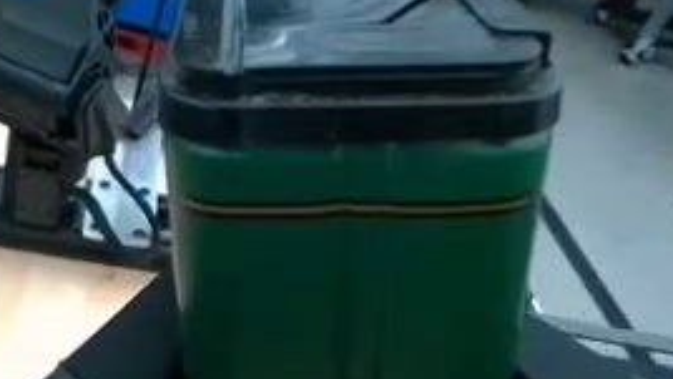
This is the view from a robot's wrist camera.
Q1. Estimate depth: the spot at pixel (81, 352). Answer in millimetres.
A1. Roughly 76 millimetres.

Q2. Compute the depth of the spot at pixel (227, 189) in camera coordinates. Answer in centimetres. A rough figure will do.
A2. The depth is 6 centimetres.

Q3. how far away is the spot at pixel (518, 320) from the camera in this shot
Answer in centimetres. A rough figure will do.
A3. I'd say 7 centimetres.

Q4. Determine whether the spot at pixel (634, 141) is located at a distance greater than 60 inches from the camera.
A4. yes

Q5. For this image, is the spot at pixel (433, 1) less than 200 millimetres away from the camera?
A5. yes

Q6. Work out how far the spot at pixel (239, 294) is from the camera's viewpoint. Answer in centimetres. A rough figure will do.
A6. The camera is 7 centimetres from the spot at pixel (239, 294).

